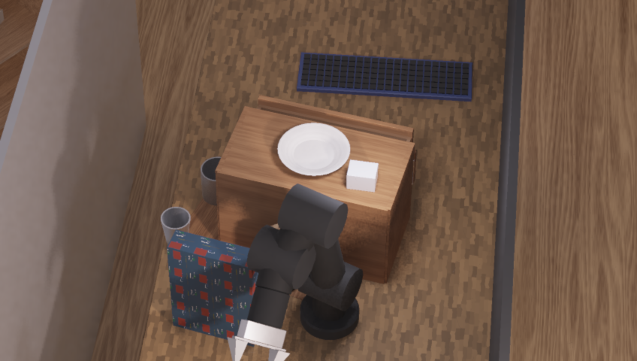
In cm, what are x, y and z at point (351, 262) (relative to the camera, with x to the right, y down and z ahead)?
(7.4, 18.3, 418.8)

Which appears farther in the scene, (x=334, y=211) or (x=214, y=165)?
(x=214, y=165)

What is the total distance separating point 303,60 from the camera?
468.3 centimetres

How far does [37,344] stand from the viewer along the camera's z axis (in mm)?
4248

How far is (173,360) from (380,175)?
60.7cm

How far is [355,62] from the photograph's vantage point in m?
4.68

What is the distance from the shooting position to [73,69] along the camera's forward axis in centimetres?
439.8

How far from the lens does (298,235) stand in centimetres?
377.0

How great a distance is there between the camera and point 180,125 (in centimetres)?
552.5

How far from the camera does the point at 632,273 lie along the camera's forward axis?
515.3 cm

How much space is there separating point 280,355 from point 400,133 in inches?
26.17

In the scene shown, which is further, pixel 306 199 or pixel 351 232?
pixel 351 232

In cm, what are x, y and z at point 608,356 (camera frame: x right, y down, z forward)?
(77.3, 46.9, 495.7)

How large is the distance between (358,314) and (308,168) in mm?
341

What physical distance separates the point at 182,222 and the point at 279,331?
54.5 centimetres

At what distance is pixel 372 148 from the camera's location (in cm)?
415.2

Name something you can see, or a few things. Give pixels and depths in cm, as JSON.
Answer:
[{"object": "box", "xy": [362, 175], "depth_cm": 403.6}, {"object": "plate", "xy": [313, 149], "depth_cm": 414.4}]

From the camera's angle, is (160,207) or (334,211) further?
(160,207)
